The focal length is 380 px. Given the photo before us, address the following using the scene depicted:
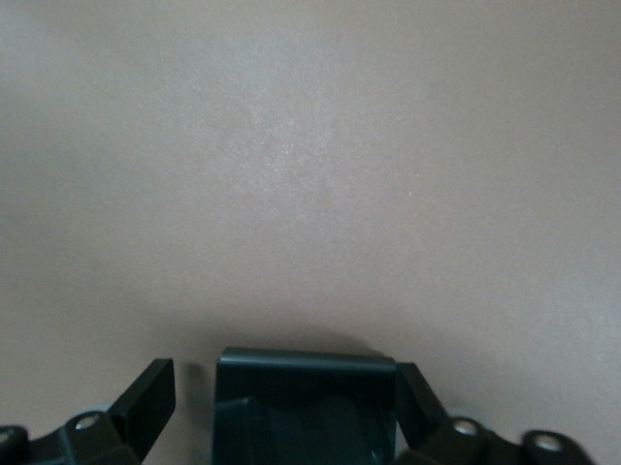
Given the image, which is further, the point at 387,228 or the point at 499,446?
the point at 387,228

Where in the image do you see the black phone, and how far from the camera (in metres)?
(306, 402), 0.143 metres

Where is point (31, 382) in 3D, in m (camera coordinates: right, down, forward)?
(-0.121, 0.064, 0.160)

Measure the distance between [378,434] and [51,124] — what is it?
0.633ft

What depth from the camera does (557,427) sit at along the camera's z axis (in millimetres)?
156

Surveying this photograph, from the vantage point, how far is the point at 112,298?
0.163 metres

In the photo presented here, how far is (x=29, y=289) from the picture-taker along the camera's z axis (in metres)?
0.163

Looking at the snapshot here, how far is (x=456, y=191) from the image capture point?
163 mm

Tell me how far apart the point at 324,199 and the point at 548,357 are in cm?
11.7

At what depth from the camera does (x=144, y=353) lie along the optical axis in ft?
0.529

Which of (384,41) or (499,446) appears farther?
(384,41)

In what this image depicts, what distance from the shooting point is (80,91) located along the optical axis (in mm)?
169

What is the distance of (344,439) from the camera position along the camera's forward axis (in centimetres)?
14.3

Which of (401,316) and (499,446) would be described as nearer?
(499,446)

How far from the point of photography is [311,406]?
5.62 inches

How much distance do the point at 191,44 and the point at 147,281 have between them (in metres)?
0.109

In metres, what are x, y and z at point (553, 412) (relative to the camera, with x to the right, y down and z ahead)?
(0.101, 0.075, 0.156)

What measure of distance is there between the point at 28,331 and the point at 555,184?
0.238m
